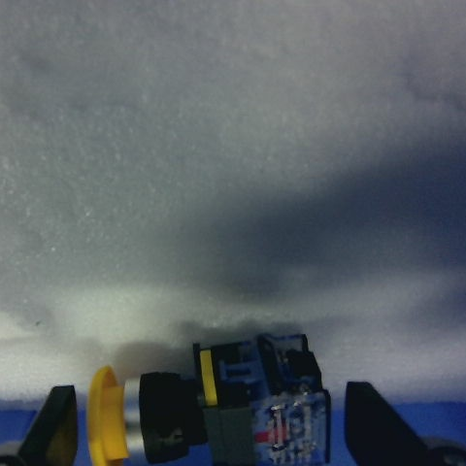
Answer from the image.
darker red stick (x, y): not in the image
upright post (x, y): no upright post visible
the yellow button located at 208,408 distance (gripper tips): 1.9 centimeters
